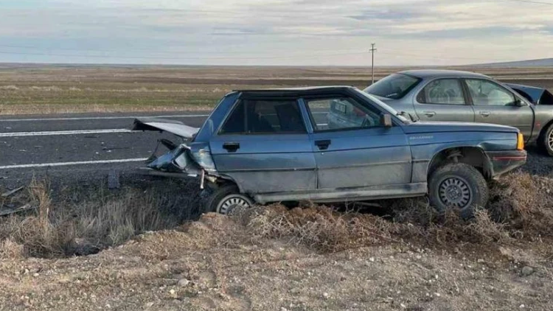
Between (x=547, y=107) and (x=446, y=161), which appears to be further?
(x=547, y=107)

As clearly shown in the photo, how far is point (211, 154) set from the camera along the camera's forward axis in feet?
21.1

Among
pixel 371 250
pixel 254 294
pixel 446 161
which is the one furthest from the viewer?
pixel 446 161

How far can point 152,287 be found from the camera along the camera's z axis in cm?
477

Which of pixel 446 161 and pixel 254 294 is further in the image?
pixel 446 161

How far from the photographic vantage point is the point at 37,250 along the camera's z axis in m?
6.02

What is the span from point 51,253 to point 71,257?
457 millimetres

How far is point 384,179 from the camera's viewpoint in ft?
21.4

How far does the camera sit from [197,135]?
6635 millimetres

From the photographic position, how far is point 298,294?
4668 mm

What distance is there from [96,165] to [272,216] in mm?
4745

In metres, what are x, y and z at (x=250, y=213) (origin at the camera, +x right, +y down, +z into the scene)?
(-0.25, 0.56, 6.25)

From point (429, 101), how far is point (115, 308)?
6.82 m

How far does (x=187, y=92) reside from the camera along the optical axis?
4599 cm

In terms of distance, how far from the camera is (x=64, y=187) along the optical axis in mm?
8384

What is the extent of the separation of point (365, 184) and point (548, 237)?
6.21 ft

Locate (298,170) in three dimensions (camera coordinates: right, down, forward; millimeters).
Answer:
(223, 153, 6451)

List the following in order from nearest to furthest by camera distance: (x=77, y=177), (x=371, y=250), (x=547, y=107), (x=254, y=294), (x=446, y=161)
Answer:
(x=254, y=294)
(x=371, y=250)
(x=446, y=161)
(x=77, y=177)
(x=547, y=107)

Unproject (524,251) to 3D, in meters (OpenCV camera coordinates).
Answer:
(2.30, 0.89, 5.76)

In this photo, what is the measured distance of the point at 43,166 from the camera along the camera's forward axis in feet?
32.3

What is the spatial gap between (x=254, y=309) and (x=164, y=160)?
2653 mm

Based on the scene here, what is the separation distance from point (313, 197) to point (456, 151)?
1.65 m
